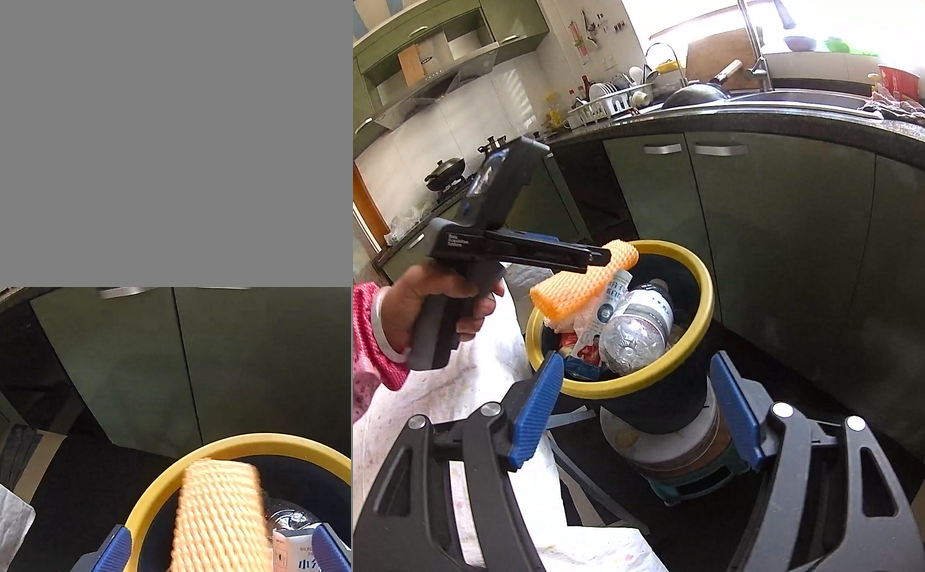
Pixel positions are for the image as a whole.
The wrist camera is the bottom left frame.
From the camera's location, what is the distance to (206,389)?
1.742 feet

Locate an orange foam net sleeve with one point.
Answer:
(222, 568)

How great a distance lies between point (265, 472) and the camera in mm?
209

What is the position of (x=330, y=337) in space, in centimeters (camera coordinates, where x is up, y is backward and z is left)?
(15.5, -31.2, -23.4)

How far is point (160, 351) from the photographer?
0.492 meters

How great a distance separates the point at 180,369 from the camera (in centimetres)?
51.3

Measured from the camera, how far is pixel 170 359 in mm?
502

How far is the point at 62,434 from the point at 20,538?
2.787ft

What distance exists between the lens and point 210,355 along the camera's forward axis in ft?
1.482

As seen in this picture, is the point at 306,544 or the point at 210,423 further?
the point at 210,423

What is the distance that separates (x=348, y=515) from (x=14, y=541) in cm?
48.2

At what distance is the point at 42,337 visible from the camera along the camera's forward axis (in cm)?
57.8

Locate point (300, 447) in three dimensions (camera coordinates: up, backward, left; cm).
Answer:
(-1.4, -18.9, -10.6)

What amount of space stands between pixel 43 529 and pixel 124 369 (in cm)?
79.8

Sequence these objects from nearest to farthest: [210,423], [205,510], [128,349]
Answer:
[205,510]
[128,349]
[210,423]

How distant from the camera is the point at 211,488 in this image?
16.0 cm

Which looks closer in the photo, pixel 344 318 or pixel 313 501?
pixel 313 501

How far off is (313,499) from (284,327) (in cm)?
27.5
